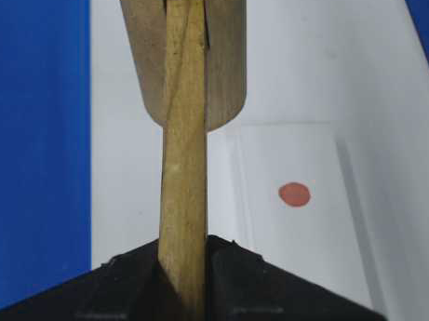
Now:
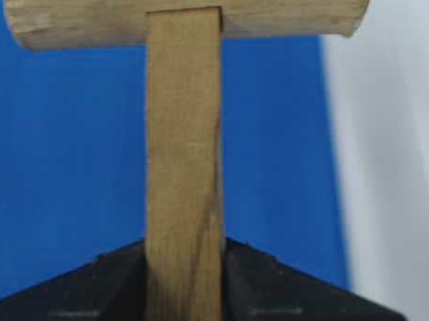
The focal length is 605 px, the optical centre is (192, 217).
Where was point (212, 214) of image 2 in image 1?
moved
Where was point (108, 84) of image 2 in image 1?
out of view
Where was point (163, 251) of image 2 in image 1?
moved
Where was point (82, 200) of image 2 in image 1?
out of view
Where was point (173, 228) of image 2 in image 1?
moved
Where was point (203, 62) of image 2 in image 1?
moved
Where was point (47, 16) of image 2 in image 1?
out of view
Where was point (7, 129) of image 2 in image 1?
out of view
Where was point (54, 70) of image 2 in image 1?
out of view
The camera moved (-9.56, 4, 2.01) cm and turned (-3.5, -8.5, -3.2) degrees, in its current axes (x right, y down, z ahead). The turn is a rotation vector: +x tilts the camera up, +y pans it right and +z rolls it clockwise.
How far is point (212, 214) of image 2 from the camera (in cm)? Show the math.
Same point in image 1: it moved, so can't triangulate
Depth: about 12.4 cm
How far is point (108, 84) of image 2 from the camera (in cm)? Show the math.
Same point in image 1: out of view, so can't triangulate
Depth: about 33.1 cm
